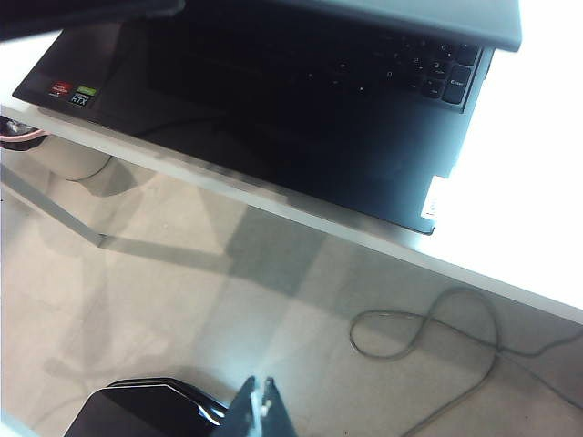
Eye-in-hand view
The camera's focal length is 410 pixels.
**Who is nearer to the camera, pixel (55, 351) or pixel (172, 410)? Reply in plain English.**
That would be pixel (172, 410).

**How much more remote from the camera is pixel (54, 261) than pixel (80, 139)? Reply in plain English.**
About 792 millimetres further away.

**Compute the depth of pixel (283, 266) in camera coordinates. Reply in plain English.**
The camera is 1066 millimetres from pixel (283, 266).

